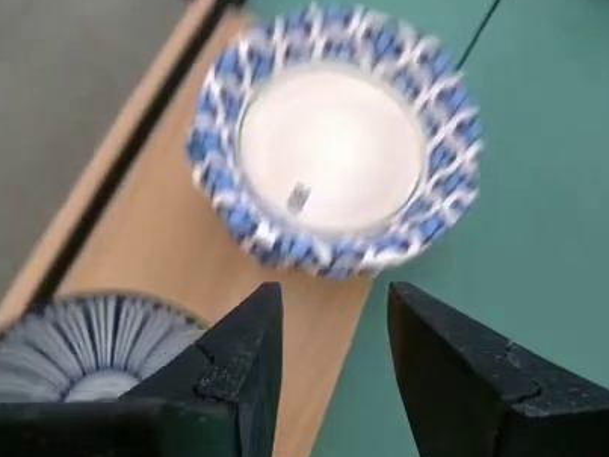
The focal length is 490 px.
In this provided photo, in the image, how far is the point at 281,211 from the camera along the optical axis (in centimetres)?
33.1

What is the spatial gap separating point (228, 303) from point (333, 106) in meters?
0.161

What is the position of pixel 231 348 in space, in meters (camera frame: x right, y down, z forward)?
(-0.011, 0.018, 0.073)

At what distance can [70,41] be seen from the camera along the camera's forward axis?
136.1 cm

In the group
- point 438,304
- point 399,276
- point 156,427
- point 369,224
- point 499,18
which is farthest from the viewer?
point 499,18

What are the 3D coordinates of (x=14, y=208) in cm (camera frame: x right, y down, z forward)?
(-70.9, -5.0, 116.8)

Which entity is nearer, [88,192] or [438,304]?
[438,304]

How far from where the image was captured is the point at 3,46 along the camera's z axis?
133.9cm

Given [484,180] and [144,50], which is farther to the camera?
[144,50]

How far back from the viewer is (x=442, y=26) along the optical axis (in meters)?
0.497

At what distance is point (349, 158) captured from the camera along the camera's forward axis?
1.162 ft

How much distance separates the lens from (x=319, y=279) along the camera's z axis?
0.357m

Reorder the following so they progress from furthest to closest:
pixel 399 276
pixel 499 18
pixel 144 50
pixel 144 50 > pixel 499 18 > pixel 399 276

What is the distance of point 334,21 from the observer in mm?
343

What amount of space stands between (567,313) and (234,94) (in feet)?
1.043

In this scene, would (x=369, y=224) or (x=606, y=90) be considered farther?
(x=606, y=90)

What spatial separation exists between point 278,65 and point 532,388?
320mm

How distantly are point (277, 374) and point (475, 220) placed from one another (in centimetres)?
37.5

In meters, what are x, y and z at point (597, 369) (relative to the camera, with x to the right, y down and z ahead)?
(0.232, 0.112, 0.392)

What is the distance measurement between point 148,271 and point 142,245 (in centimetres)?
2.1

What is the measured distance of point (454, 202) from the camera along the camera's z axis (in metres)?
0.299

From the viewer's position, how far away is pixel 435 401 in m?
0.081

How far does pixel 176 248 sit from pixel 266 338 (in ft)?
0.958
